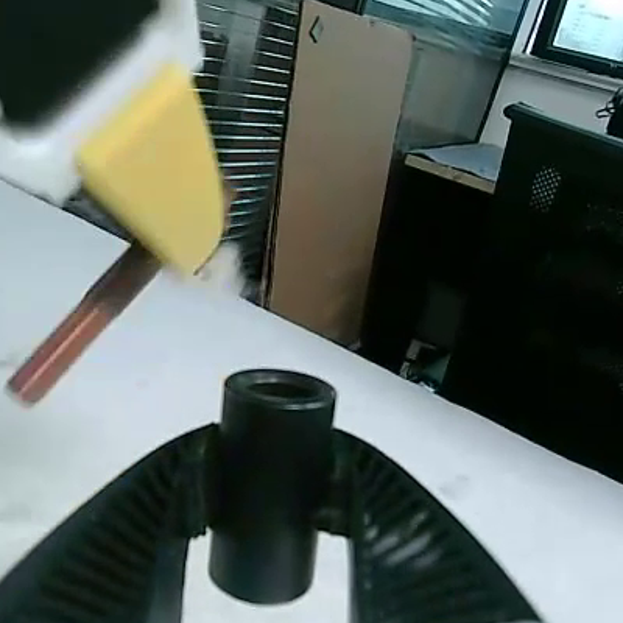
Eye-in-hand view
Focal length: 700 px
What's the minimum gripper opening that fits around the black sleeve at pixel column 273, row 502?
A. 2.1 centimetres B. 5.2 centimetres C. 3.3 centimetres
A

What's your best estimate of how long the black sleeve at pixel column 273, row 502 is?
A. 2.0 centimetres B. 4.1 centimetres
B

